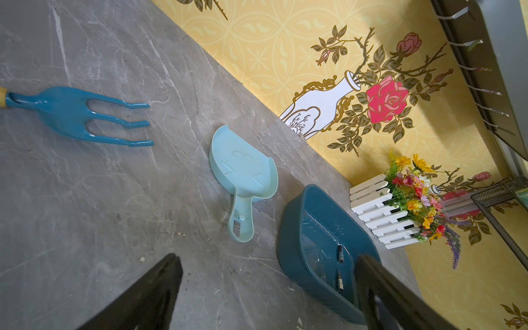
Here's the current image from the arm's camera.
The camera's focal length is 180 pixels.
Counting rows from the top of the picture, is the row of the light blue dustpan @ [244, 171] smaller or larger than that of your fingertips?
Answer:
smaller
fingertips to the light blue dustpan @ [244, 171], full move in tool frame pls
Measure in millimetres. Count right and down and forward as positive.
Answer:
[-38, 85, 238]
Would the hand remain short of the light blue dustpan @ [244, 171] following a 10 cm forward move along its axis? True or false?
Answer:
true
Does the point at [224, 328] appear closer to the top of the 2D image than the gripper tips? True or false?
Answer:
false
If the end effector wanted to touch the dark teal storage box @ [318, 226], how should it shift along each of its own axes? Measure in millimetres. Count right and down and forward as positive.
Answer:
[118, 223, 245]
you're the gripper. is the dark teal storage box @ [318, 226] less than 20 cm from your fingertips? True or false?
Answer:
false
